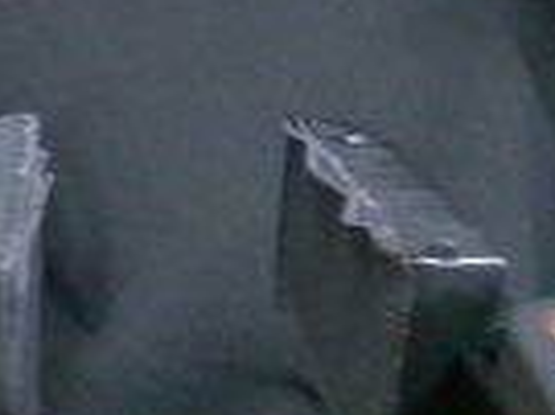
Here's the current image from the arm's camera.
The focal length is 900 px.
how far away is the surface at (211, 273) from the surface at (269, 108)
Tell me briefly.
About 40 millimeters apart.
Which is the closer of the two, the surface at (211, 273) or the surface at (441, 400)? Tell me briefly.
The surface at (441, 400) is nearer.
Estimate the distance from the camera to the surface at (417, 232). Tell me briefly.
Looks like 80 millimeters.
What is the distance between the camera and the surface at (76, 343)? Tell me briefly.
Depth: 136 millimeters.
Between the surface at (18, 228) and the surface at (269, 108), which is further from where the shot was taken? Tell me briefly.
The surface at (269, 108), by depth.
how far apart the surface at (441, 400) and the surface at (18, 228)
Tell me briefly.
About 39 millimeters apart.
